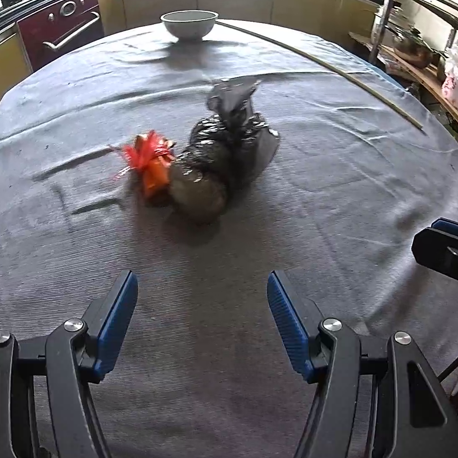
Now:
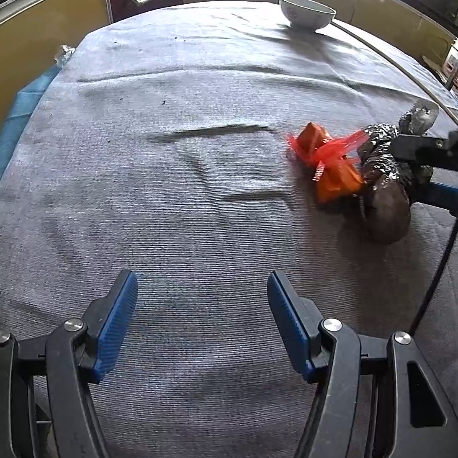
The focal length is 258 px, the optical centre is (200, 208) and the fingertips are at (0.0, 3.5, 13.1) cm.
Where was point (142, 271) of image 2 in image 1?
[23, 272]
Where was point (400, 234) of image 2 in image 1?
[212, 212]
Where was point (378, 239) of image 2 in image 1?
[195, 220]
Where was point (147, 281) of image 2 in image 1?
[26, 278]
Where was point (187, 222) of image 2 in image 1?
[50, 234]
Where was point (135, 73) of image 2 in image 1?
[32, 125]
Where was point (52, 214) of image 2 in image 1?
out of view
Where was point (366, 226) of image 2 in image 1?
[183, 211]
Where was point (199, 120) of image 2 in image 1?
[67, 155]
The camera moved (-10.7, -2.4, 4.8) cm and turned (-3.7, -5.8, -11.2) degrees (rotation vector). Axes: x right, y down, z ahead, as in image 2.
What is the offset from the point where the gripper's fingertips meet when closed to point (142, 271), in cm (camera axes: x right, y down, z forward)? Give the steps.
In image 1: (23, 272)
Lens distortion: too large to triangulate
Depth ≈ 15.0 cm
Right of the camera ≈ -3.5 cm
Down from the camera ≈ 3.8 cm
From the fingertips = (right, down, depth) - fingertips = (-3.5, 3.8, 15.0) - (0.0, 3.5, 13.1) = (-3.5, 0.3, 1.9) cm
Would the fingertips close on that exact spot? no
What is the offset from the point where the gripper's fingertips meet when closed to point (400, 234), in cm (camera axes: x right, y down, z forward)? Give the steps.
In image 1: (212, 212)
Lens distortion: too large to triangulate
Depth ≈ 13.4 cm
Right of the camera ≈ 13.5 cm
Down from the camera ≈ 1.7 cm
From the fingertips = (right, down, depth) - fingertips = (13.5, 1.7, 13.4) - (0.0, 3.5, 13.1) = (13.5, -1.8, 0.3) cm
Would the fingertips close on that exact spot? no
